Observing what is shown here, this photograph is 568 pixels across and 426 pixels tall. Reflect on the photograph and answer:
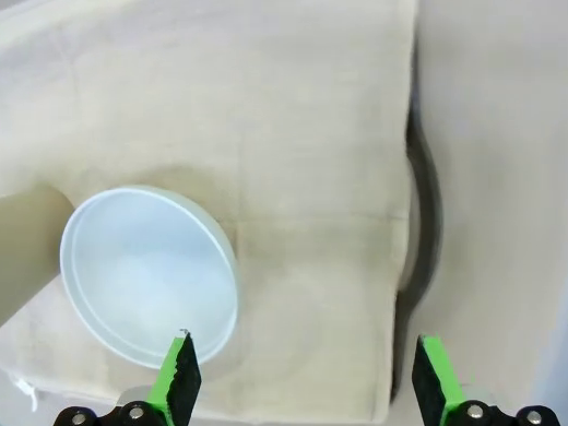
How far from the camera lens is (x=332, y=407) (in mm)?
265

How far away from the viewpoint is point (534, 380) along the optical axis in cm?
25.6

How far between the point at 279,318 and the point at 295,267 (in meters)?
0.041

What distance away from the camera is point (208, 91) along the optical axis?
226mm

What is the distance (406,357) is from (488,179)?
138 mm

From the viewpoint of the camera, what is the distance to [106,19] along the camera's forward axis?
0.714 feet

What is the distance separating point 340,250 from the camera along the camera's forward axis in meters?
0.241

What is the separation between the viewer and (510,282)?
235 mm

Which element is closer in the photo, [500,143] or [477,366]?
[500,143]

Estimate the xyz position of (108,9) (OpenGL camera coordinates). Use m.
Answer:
(-0.115, 0.134, -0.218)

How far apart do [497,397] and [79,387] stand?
0.361 m

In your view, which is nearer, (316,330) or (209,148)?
(209,148)

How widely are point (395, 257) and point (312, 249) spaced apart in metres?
0.051

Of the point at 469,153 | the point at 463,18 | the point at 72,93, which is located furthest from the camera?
the point at 72,93

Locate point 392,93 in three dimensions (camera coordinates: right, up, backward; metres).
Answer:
(0.059, 0.066, -0.204)

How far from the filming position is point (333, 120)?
221 millimetres

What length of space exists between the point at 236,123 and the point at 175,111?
0.040m

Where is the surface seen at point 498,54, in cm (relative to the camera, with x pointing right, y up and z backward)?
(12.4, 9.4, -19.4)

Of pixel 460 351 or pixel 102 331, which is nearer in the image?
pixel 102 331

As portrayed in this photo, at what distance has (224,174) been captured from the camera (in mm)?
239

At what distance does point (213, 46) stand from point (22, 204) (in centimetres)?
16.1

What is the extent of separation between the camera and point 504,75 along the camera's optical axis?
198 millimetres

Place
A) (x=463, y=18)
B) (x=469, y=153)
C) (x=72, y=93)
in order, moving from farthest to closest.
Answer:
(x=72, y=93), (x=469, y=153), (x=463, y=18)
